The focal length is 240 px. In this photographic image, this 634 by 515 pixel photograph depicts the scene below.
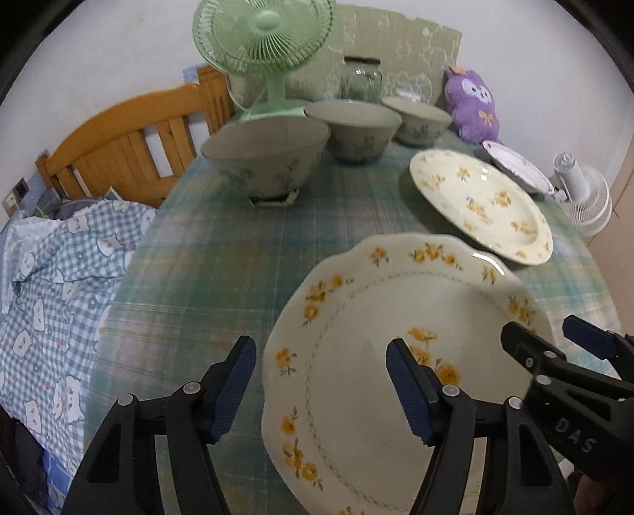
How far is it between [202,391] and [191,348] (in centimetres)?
10.4

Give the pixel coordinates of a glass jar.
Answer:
[360, 79]

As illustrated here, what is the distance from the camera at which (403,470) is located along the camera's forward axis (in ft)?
0.334

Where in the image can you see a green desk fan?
(265,35)

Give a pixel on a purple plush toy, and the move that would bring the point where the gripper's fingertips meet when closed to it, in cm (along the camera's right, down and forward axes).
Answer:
[471,103], offset (33.4, -41.5, 22.5)

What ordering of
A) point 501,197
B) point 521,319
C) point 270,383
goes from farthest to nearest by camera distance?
point 501,197 > point 521,319 > point 270,383

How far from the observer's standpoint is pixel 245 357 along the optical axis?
0.313 ft

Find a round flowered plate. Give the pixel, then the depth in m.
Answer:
[483, 202], 0.257 m

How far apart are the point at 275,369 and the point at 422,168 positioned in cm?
25.5

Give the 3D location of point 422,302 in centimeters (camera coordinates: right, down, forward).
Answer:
(7.6, 2.0, 16.8)

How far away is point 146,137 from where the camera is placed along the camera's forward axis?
1.643ft

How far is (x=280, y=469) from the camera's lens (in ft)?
0.283

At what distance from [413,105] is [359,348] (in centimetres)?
43.0

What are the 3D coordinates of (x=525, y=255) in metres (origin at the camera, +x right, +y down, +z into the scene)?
(0.196, -0.020, 0.170)

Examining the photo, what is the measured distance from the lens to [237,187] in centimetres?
20.3

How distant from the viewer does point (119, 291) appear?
0.177 m

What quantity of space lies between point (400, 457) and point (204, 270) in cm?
20.4

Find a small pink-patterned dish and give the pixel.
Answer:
(519, 166)

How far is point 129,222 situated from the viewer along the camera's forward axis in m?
0.568

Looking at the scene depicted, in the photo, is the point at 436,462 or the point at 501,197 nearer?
the point at 436,462

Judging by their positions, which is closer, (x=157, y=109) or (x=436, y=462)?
(x=436, y=462)

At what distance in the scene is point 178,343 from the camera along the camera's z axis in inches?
6.13
